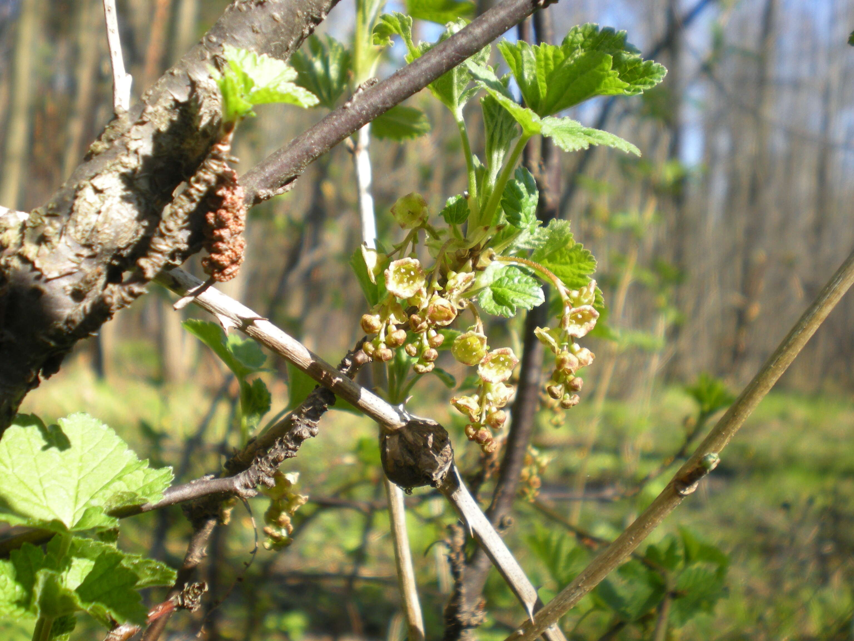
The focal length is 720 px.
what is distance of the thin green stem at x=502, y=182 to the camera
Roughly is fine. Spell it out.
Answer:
one hundred forty-two millimetres
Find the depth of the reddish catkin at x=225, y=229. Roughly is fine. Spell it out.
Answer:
one hundred twenty-one millimetres
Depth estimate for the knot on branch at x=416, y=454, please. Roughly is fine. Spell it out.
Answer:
one hundred forty millimetres
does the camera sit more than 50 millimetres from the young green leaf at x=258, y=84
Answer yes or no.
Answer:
yes
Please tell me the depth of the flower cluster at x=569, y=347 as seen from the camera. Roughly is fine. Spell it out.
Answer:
one hundred forty-seven millimetres
